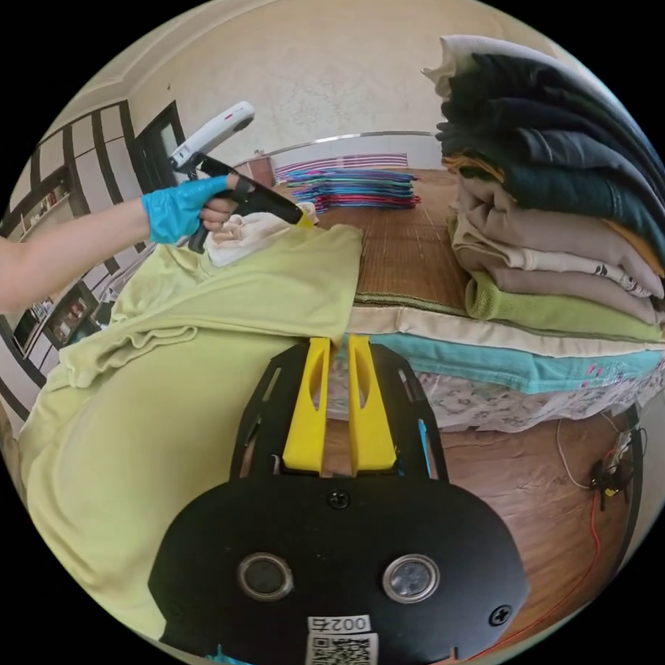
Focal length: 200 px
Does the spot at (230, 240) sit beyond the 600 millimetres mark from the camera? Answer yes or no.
No.
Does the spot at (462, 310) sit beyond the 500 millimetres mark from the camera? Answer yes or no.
No.
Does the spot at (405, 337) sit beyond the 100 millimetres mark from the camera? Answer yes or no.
Yes.
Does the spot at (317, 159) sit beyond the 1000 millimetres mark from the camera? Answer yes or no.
Yes.
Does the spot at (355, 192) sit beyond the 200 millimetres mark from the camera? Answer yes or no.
Yes.
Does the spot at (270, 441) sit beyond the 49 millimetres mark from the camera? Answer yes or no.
Yes.
